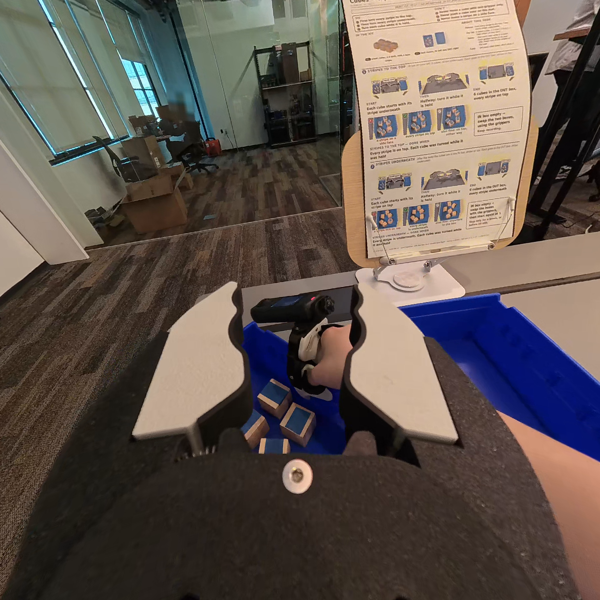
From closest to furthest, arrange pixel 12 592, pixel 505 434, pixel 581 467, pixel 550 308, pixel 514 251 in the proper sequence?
pixel 12 592
pixel 505 434
pixel 581 467
pixel 550 308
pixel 514 251

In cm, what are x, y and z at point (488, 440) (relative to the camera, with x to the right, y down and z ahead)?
(4.5, 3.4, 6.0)

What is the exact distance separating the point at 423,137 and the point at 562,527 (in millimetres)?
495

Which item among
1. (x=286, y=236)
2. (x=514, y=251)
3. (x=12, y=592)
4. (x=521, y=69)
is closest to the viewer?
(x=12, y=592)

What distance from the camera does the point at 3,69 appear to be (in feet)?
8.549

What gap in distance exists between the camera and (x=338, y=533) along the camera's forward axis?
42mm

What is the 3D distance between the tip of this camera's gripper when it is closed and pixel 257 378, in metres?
0.370

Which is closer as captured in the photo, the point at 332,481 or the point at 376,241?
the point at 332,481

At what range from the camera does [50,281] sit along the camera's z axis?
2.393m

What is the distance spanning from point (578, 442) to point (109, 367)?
1902mm

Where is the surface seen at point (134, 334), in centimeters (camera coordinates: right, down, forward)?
(-110.4, 23.0, 167.6)

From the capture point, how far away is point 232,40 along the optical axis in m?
4.913

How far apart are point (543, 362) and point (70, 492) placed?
50.1 centimetres

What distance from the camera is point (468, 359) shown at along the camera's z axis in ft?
1.497

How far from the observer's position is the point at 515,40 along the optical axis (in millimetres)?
410

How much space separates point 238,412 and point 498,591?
5.9cm

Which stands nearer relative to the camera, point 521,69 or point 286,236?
point 521,69

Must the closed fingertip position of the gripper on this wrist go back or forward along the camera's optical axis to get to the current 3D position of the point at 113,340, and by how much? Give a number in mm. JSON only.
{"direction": "forward", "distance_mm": 1508}

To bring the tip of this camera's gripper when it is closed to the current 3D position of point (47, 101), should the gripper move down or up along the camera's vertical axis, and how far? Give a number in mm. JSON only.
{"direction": "up", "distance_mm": 2413}

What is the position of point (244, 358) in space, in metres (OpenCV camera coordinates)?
(-0.018, 0.019, 0.081)

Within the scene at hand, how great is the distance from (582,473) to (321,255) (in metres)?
2.040

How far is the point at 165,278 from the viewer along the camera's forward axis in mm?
2170

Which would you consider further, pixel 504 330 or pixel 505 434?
pixel 504 330

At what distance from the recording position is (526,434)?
21.3 cm

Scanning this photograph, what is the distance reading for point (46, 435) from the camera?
120.9cm

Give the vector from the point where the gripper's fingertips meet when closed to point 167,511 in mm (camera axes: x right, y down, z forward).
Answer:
(-22, 45, -100)

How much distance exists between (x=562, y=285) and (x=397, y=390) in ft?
2.483
